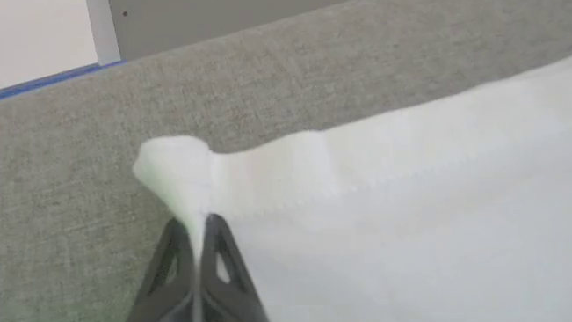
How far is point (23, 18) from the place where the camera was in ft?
1.184

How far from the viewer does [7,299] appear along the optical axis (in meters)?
0.092

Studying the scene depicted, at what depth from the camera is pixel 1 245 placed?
3.80 inches

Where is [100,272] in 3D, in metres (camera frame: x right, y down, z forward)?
(-0.044, 0.027, 0.097)

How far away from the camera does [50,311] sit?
9.2cm

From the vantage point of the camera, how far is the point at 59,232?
9.9 cm

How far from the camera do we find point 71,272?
96 millimetres

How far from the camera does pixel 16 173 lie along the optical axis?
0.106 m

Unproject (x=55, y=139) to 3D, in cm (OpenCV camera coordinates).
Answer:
(-6.4, -0.7, 11.3)

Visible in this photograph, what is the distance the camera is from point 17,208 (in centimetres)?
10.1

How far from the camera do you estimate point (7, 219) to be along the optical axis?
9.9 centimetres
